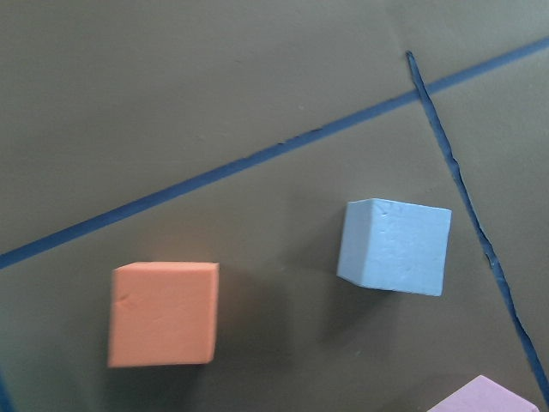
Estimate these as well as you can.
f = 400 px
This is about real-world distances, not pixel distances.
Q: How far do you reckon the spot at pixel (x=219, y=43) is from the spot at pixel (x=286, y=50)? Use a full sentence.
A: The distance of the spot at pixel (x=219, y=43) from the spot at pixel (x=286, y=50) is about 0.057 m.
Q: Tell me the distance from the viewpoint to the spot at pixel (x=225, y=330). Use a full sentence.
A: The range from the camera to the spot at pixel (x=225, y=330) is 0.319 m.
Q: For this image, determine the depth of the spot at pixel (x=255, y=18). Use a full sentence.
A: From the viewpoint of this photo, the spot at pixel (x=255, y=18) is 0.338 m away.
Q: How far is the spot at pixel (x=219, y=43) from where the picture was taken? Use a full sentence.
A: Measured from the camera, the spot at pixel (x=219, y=43) is 0.333 m away.
Q: distance from camera to the spot at pixel (x=286, y=50)? Use a full sentence.
A: The spot at pixel (x=286, y=50) has a depth from the camera of 0.340 m.
Q: Tell me how far into the scene the spot at pixel (x=528, y=223) sits, measured from the camera. Use a full sentence.
A: Seen from the camera, the spot at pixel (x=528, y=223) lies at a depth of 0.359 m.
